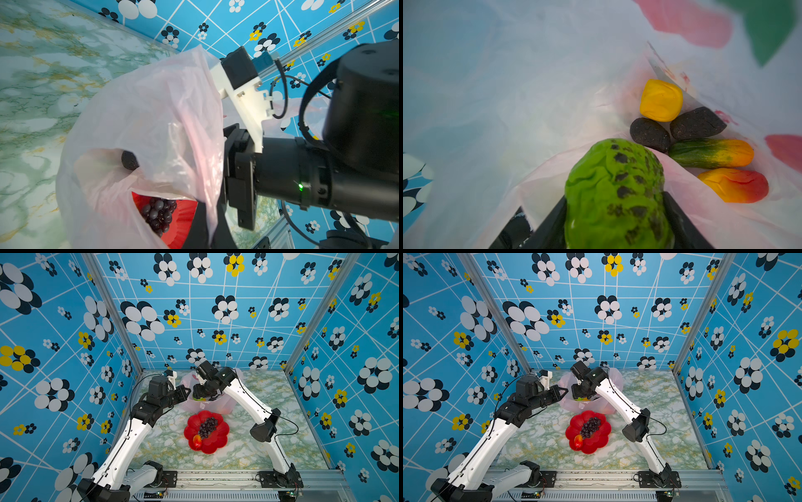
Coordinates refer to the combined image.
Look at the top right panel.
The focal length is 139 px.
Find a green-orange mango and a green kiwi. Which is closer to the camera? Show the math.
Green-orange mango: at (711, 153), depth ≈ 22.0 cm
Green kiwi: at (614, 189), depth ≈ 7.1 cm
Compare the depths: 7.1 < 22.0
Answer: green kiwi
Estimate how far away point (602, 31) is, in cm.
31.8
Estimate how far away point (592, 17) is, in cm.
32.5
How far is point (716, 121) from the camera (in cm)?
21.4
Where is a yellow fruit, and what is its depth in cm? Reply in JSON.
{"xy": [660, 100], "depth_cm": 22.9}
